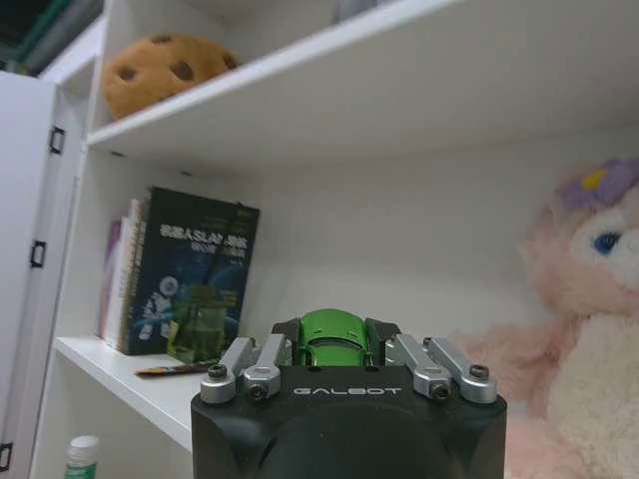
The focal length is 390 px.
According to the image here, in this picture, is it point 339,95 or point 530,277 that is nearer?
point 530,277

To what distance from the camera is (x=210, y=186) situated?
83.2cm

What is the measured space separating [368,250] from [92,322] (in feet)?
1.67

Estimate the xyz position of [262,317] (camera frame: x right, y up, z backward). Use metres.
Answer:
(-0.089, -0.129, -0.668)

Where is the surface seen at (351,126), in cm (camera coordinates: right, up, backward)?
(4.2, 13.0, -43.6)

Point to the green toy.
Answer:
[334,340]

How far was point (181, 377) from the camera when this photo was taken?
19.90 inches

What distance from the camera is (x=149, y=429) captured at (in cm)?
77.3

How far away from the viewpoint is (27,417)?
70.54 inches

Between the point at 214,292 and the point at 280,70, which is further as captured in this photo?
the point at 214,292

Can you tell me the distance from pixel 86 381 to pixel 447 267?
0.64 m

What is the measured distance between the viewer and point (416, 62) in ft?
0.96

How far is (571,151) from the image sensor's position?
38.4 centimetres

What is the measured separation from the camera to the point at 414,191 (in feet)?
1.64

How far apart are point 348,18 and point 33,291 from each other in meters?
2.00

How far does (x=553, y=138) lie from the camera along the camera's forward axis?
15.59 inches

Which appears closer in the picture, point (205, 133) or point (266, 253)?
point (205, 133)

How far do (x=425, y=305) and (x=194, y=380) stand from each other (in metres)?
0.31
